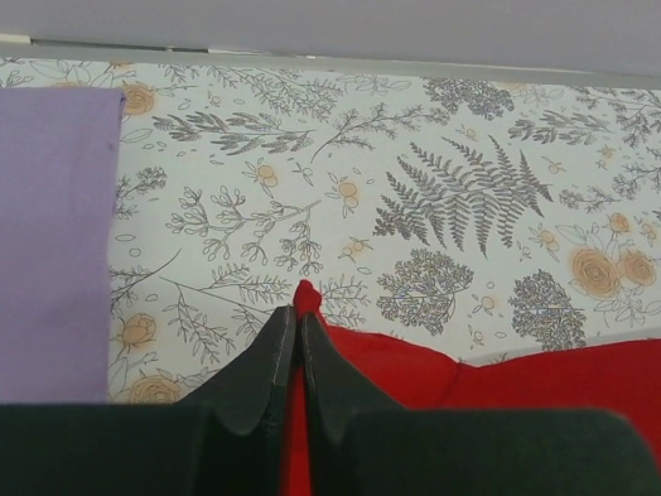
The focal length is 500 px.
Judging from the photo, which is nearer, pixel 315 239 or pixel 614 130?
pixel 315 239

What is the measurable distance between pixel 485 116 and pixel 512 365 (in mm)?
207

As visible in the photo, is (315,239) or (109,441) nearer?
(109,441)

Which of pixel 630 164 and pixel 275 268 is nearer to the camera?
pixel 275 268

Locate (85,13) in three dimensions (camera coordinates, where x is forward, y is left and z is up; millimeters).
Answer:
(343, 175, 167)

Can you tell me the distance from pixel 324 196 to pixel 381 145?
0.219 ft

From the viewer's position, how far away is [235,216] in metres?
0.315

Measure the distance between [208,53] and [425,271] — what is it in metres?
0.237

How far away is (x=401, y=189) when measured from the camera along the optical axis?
0.360 meters

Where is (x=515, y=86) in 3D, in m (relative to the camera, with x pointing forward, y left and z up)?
(0.441, -0.160, 0.140)

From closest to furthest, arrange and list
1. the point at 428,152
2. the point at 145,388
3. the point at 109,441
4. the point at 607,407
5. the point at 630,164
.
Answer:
1. the point at 109,441
2. the point at 145,388
3. the point at 607,407
4. the point at 428,152
5. the point at 630,164

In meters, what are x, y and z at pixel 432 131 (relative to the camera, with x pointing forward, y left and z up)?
(0.392, -0.079, 0.090)

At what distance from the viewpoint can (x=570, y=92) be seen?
45.7cm

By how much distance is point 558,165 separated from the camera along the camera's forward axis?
41.2 cm

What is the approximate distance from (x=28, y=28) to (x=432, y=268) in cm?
33.5

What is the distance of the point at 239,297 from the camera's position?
293 millimetres

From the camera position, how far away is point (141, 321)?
0.889 ft

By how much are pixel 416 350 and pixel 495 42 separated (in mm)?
293

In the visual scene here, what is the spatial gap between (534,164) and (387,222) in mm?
146

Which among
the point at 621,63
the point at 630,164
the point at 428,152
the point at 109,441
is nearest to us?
the point at 109,441

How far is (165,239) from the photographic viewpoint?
11.65 inches

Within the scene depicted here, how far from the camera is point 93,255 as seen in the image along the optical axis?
0.824 feet

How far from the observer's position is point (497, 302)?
34.0 centimetres
